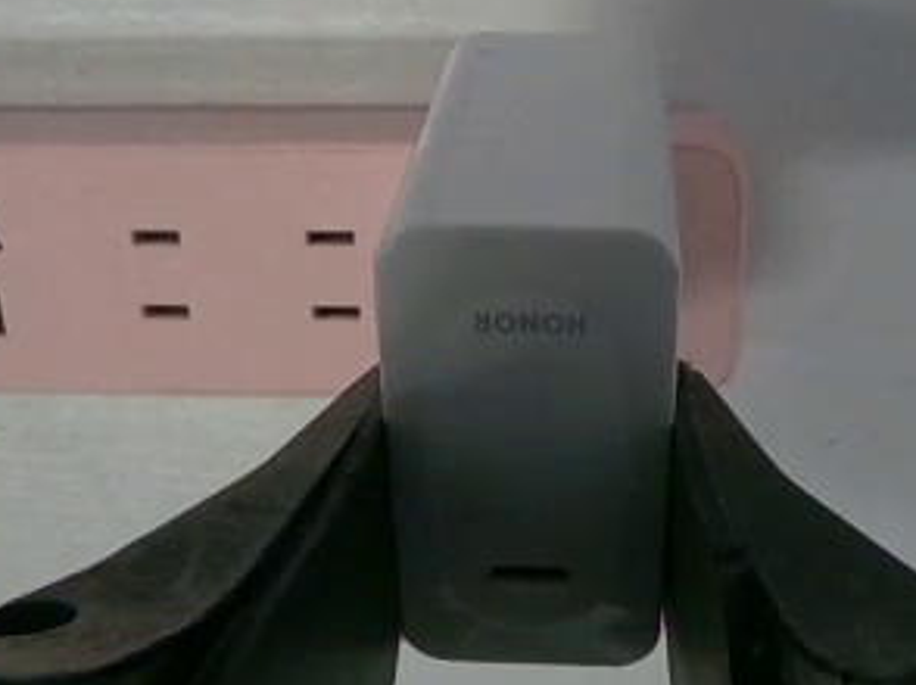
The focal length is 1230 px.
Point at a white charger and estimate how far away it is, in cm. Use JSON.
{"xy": [531, 250], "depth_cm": 11.6}
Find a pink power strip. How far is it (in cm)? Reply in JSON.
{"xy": [51, 250], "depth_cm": 19.4}
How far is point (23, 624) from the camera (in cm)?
7.5
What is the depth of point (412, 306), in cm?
11.8
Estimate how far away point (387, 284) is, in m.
0.118
